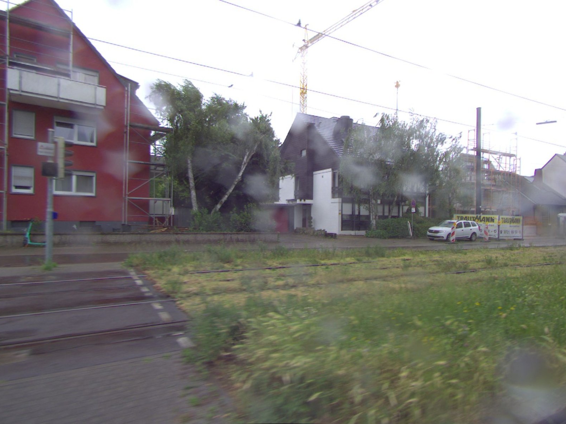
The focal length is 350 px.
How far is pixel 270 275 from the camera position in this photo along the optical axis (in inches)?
341

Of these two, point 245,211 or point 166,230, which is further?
point 245,211

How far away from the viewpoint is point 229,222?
22.6 meters

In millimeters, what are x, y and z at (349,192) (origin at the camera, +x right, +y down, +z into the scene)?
(5993, -1697, 31467)

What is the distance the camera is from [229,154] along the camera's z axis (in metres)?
20.7

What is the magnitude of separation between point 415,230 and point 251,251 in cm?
2062

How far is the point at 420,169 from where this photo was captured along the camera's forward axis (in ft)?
90.8

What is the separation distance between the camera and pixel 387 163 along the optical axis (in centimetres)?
2894

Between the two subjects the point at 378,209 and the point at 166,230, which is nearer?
the point at 166,230

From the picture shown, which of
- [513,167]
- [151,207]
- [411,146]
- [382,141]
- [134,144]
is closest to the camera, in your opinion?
[134,144]

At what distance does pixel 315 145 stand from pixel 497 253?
71.3 feet

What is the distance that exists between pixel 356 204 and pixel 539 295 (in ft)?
87.1

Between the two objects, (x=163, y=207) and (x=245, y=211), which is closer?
(x=245, y=211)

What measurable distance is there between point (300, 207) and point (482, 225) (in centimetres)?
1677

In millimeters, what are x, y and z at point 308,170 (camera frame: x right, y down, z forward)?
(2480, -3919, 34128)

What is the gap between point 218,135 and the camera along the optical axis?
21.6 metres

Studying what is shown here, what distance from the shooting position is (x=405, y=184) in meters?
30.0

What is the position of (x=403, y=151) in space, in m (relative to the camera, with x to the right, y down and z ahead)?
(8.72, -4.19, 25.11)

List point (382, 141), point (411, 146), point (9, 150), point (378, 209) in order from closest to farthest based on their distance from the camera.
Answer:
point (9, 150)
point (382, 141)
point (411, 146)
point (378, 209)

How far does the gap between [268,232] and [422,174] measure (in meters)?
13.8

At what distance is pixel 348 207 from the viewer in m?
31.4

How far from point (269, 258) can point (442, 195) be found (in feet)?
83.5

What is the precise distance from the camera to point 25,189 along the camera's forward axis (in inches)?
697
